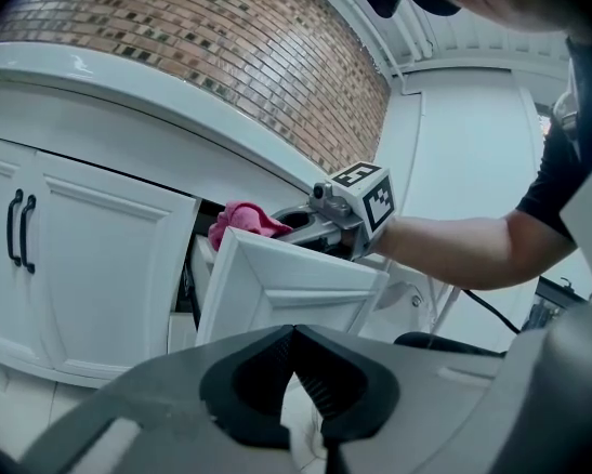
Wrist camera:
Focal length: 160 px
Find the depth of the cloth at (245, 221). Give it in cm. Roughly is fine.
about 14 cm

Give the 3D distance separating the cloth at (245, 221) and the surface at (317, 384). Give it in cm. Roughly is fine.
about 13 cm

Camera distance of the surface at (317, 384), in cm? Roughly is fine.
about 7 cm

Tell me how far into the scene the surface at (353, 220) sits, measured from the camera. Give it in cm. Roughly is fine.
about 18 cm

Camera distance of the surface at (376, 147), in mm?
about 1308 mm

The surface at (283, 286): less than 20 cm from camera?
yes

